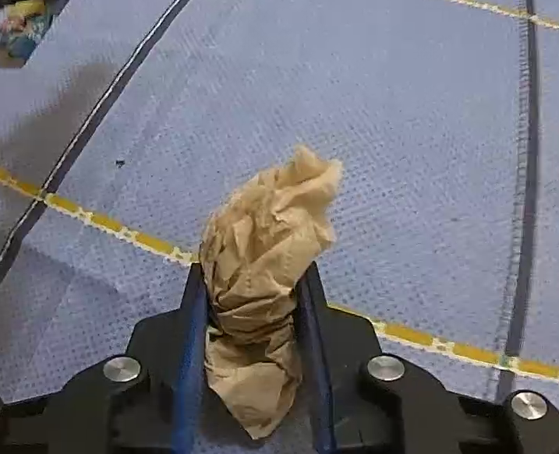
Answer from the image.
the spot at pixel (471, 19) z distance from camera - 18.8 centimetres.
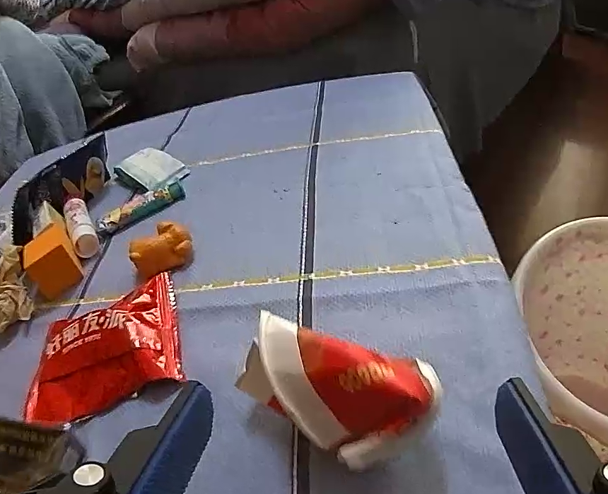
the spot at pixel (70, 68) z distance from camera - 73.2 centimetres.
